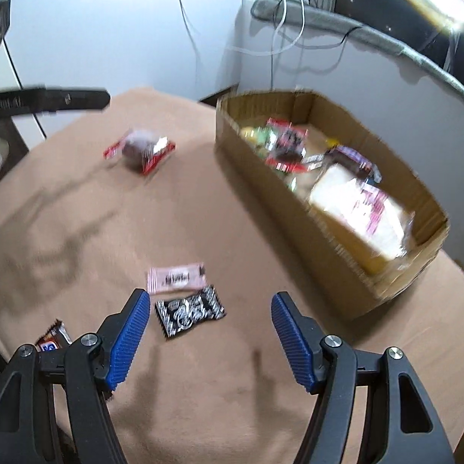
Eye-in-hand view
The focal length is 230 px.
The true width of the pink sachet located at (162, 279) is 20 millimeters.
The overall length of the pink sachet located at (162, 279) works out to 49 millimeters.
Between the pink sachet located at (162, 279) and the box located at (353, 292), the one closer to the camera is the box.
